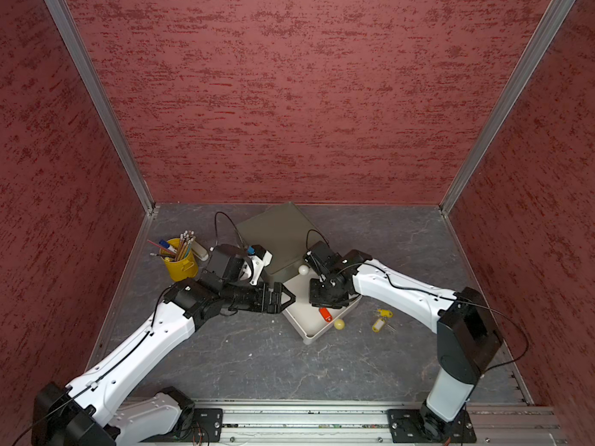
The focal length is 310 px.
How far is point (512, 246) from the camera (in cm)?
91.9
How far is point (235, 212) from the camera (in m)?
1.212
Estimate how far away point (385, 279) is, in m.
0.571
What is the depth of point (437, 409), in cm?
63.5
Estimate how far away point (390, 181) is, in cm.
118.2
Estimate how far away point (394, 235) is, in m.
1.147
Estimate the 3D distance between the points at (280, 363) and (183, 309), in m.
0.442
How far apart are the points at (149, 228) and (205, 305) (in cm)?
77.4
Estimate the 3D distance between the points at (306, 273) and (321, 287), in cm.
7.5
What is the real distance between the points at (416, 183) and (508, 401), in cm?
74.3
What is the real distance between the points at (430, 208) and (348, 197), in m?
0.328
